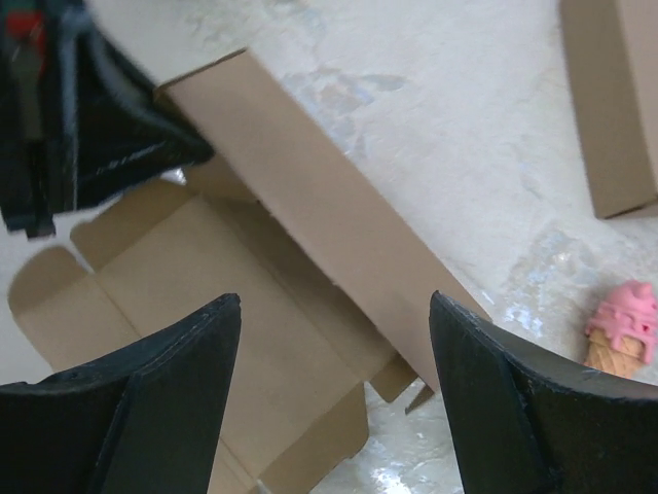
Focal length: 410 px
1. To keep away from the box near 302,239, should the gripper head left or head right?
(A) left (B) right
B
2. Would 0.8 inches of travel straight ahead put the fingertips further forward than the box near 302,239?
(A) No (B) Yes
A
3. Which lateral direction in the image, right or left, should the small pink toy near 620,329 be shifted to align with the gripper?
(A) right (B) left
B
